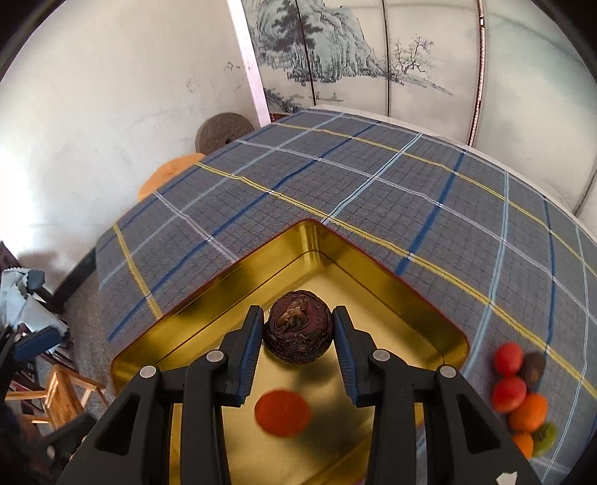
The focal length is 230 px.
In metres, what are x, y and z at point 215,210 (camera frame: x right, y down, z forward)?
(-0.118, -0.062, 0.314)

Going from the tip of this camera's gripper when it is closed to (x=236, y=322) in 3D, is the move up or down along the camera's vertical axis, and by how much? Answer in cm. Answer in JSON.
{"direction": "down", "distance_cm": 2.7}

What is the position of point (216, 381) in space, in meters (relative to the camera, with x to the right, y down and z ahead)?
(-0.028, 0.044, 0.067)

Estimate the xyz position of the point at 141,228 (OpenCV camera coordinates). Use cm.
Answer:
(-26.9, -4.4, 32.9)

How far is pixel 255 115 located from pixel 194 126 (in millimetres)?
512

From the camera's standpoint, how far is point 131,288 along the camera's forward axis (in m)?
0.25

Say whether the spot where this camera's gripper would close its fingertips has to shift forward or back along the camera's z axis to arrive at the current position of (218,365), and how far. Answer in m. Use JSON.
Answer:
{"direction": "back", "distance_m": 0.058}

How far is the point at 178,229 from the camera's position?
302 millimetres

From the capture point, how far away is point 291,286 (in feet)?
0.71

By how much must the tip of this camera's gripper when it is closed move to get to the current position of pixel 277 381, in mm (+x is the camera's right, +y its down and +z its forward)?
(-17, 66, 35)

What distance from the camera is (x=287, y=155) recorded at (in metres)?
0.39

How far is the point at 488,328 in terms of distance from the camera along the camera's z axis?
152 mm

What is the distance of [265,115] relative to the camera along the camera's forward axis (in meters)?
1.55

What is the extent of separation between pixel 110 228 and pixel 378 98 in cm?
118.4

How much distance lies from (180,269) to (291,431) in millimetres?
218

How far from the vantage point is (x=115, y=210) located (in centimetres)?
119.5

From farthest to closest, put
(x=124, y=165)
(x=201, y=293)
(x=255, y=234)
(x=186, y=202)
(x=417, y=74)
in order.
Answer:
(x=124, y=165), (x=417, y=74), (x=186, y=202), (x=255, y=234), (x=201, y=293)

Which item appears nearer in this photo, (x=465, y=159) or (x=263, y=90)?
(x=465, y=159)

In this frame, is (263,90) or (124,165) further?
(263,90)

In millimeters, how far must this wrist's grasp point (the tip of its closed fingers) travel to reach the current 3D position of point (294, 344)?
29

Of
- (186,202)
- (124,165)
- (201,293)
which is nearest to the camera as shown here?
(201,293)

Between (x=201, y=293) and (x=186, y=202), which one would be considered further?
(x=186, y=202)

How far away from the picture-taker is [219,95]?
1.28 metres

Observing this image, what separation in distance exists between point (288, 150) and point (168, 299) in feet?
1.06

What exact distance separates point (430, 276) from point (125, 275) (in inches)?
15.20

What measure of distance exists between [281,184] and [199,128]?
1431mm

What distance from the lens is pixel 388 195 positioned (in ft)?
0.92
